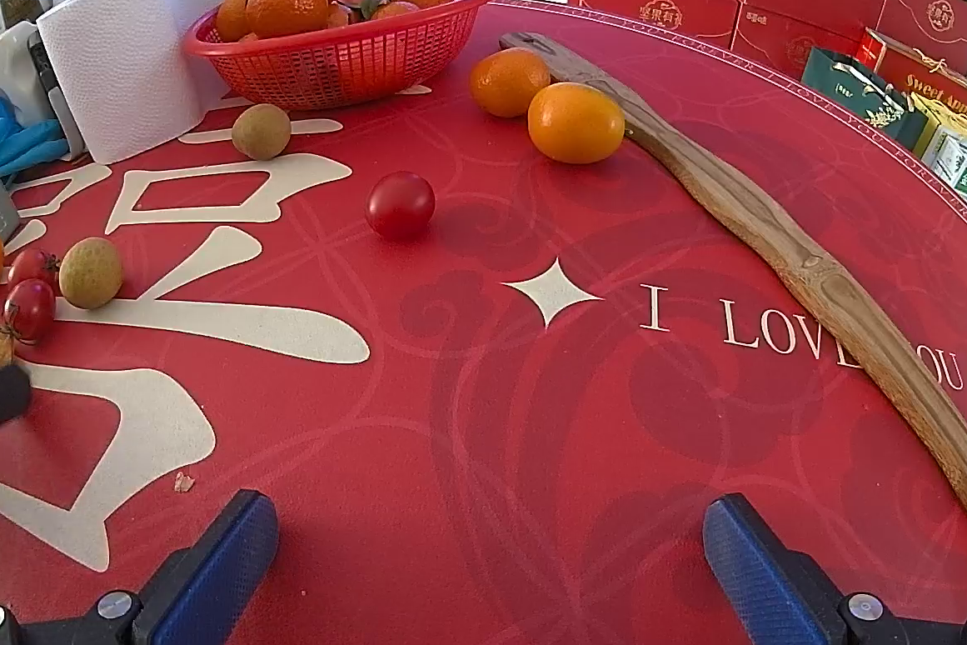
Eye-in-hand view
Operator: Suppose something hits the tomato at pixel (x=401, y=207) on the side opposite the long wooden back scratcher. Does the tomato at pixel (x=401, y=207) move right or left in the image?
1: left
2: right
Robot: 2
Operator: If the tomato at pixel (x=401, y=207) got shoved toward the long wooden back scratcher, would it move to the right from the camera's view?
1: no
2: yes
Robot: 2
